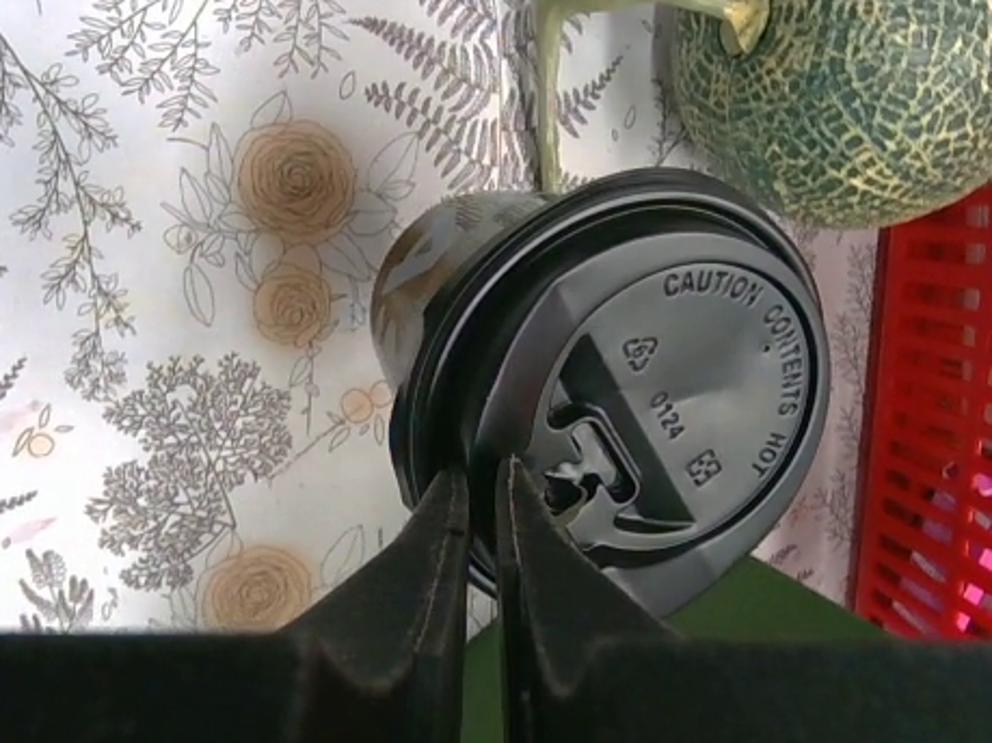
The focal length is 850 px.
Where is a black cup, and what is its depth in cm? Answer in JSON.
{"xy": [617, 333], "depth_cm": 14.7}
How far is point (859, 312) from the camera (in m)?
0.390
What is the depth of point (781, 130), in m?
0.252
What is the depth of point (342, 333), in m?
0.296
